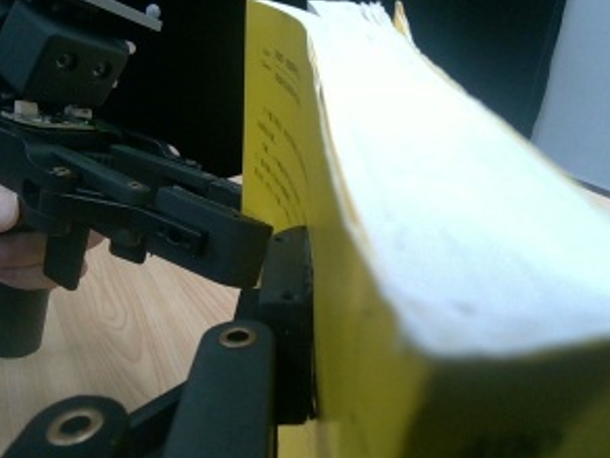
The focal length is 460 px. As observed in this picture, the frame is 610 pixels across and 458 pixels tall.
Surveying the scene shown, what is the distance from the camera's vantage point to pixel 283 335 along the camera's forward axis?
0.08m

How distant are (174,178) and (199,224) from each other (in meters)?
0.06

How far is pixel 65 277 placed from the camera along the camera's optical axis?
0.17m

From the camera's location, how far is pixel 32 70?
17.4 cm

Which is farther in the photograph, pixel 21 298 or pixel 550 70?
pixel 550 70

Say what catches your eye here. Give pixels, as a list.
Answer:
- yellow cover [276,145]

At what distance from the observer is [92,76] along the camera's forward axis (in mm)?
201

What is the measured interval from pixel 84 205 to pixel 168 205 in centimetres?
2.6

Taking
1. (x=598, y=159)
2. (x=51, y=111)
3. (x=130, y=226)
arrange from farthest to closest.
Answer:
1. (x=598, y=159)
2. (x=51, y=111)
3. (x=130, y=226)

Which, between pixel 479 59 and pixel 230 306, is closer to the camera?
pixel 230 306

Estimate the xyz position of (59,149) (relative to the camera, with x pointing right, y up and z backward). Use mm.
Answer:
(-84, 27, -155)

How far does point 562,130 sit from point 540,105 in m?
0.14

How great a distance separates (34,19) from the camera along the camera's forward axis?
17.0cm

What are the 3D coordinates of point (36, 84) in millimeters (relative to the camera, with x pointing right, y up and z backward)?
(-106, 57, -180)

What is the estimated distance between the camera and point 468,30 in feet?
4.83

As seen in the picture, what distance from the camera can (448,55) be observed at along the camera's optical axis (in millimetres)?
1525

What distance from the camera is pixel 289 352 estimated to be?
0.272ft

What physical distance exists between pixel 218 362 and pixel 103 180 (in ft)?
0.33
